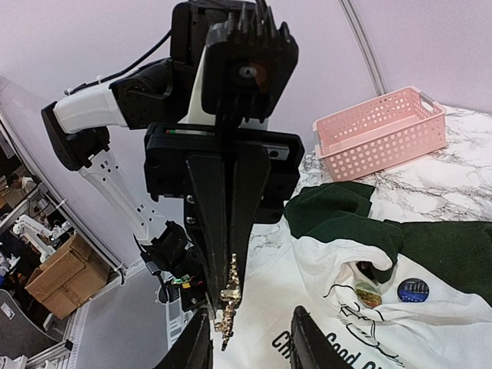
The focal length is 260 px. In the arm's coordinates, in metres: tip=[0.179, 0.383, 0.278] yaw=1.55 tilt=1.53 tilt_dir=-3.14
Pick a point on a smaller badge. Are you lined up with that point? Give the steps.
Smaller badge: at (412, 290)
Spot straight below the gripper: below the image
Offset right in the image ~ 0.107 m
Offset up in the image ~ 0.119 m
Image right, in the arm's axes = (cos(yaw), sin(yaw)) = (cos(1.55), sin(1.55)) = (0.021, 1.000)
Image up, in the arm's axes = (-sin(yaw), cos(yaw)) = (-1.000, 0.021)
Move = offset right * image right + offset up * image up = 0.107 * (0.021, 1.000) + 0.119 * (-1.000, 0.021) = (-0.117, 0.109) m
Goal = tip + move = (0.179, 0.383) + (-0.117, 0.109) = (0.062, 0.492) m
Length of the move = sqrt((-0.117)**2 + 0.109**2) = 0.160 m
Lined up (within 0.02 m)? 0.160 >= 0.02, so no
